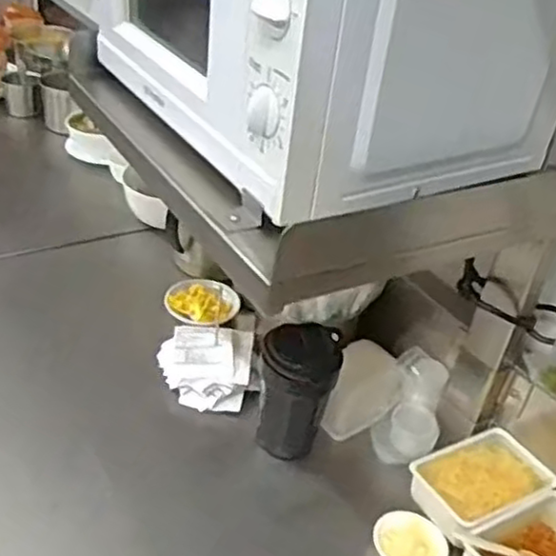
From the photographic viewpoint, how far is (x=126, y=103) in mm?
824

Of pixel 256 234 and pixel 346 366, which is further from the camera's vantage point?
pixel 346 366

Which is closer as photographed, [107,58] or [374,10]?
[374,10]

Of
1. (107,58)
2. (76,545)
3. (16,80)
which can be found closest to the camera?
(76,545)

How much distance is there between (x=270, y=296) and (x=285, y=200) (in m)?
0.083

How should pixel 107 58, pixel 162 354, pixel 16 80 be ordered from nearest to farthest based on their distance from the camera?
pixel 107 58, pixel 162 354, pixel 16 80

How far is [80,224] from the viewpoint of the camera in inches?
59.60

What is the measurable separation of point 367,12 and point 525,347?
424mm

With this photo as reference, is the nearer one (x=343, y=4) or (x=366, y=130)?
(x=343, y=4)

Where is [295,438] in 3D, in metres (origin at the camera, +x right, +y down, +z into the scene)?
(0.019, 0.187, 0.811)

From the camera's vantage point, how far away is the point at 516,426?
0.821 metres

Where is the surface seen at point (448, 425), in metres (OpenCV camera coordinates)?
(0.200, 0.174, 0.845)

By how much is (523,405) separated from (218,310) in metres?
0.436

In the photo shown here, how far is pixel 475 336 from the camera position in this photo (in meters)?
0.788

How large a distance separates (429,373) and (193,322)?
340mm

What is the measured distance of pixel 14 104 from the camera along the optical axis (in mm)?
1512

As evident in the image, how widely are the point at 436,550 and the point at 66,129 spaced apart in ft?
3.796

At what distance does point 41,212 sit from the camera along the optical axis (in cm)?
145.5

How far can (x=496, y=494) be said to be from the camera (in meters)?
0.741

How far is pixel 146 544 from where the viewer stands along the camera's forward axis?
28.34 inches

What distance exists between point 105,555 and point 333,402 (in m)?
0.329

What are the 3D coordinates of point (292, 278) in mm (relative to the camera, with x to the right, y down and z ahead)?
(10, 1, 533)

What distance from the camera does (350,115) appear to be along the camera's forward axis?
1.785 feet
